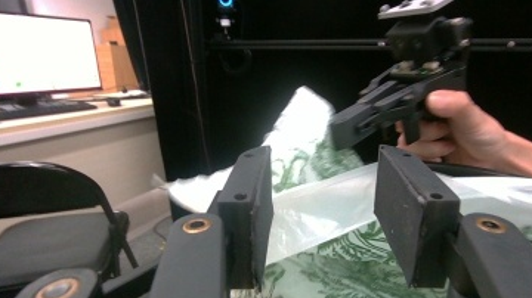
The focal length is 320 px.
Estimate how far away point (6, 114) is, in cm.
132.7
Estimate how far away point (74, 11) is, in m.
3.86
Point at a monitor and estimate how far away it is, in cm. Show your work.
Location: (39, 49)
Endpoints: (41, 16), (41, 96)
Apparent span = 96 - 16 = 80 px
Real span ≈ 36.1 cm
Distance = focal length × real span / apparent span = 320 × 36.1 / 80 = 144.4 cm
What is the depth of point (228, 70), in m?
1.57
